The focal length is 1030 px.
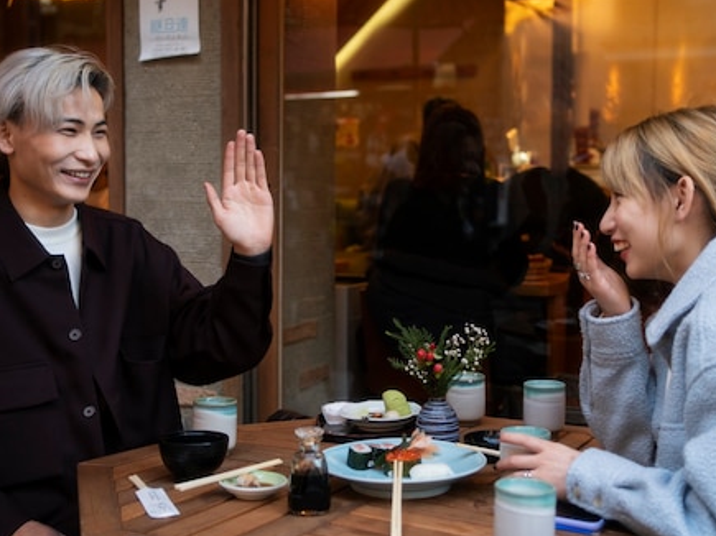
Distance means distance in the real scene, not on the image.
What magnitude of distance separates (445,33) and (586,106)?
1254 mm

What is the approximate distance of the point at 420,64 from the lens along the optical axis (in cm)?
823

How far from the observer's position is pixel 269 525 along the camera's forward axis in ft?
5.71

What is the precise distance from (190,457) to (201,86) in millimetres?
1851

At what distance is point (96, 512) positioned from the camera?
1808 millimetres

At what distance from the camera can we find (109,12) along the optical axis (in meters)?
3.62

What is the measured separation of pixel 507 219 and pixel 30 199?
3760mm

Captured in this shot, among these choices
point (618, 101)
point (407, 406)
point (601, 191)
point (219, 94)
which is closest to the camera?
point (407, 406)

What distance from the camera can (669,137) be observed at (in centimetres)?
191

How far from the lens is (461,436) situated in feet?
7.52

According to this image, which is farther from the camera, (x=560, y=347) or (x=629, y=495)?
(x=560, y=347)

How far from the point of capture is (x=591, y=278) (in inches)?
83.0

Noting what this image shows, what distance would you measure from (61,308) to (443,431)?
0.86m

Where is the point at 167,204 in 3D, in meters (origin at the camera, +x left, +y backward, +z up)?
(0.67, -3.61, 0.22)

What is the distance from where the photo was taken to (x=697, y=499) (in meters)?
1.58

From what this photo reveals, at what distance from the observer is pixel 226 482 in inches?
74.5

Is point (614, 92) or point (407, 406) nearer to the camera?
point (407, 406)

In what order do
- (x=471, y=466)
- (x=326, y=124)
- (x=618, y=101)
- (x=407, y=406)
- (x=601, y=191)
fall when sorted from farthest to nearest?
(x=618, y=101), (x=601, y=191), (x=326, y=124), (x=407, y=406), (x=471, y=466)

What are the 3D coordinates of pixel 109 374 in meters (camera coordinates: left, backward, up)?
(0.54, -2.24, -0.23)

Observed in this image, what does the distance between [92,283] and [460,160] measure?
114 inches

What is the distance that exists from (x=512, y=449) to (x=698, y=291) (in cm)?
45

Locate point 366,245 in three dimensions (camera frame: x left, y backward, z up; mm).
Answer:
(-42, -5176, 112)
